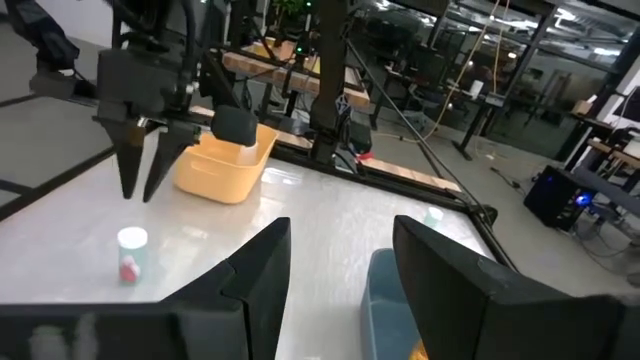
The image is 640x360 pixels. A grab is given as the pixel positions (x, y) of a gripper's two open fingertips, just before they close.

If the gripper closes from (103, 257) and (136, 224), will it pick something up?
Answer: No

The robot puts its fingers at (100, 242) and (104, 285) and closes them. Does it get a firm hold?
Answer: No

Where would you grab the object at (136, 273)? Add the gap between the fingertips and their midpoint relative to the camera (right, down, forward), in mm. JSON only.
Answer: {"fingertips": [[104, 245], [157, 274]], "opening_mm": 69, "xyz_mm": [-194, 84, 335]}

